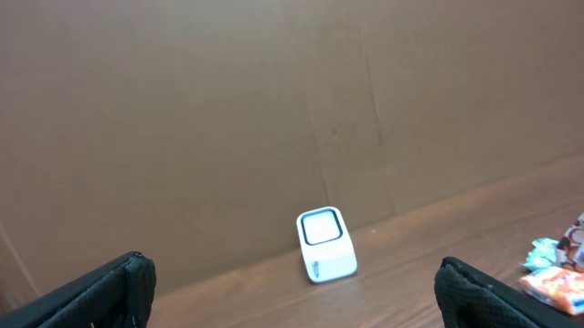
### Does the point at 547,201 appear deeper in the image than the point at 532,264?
Yes.

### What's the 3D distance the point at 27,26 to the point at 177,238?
About 47.3 cm.

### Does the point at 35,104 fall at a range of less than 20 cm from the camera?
No.

